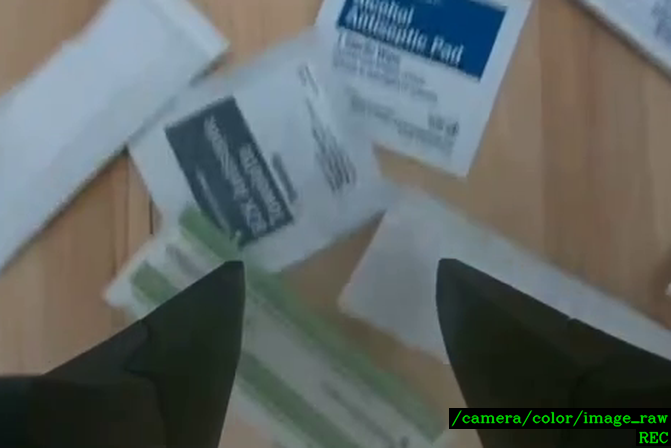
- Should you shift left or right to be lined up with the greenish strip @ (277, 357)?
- left
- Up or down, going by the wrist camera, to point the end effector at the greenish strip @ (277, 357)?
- down
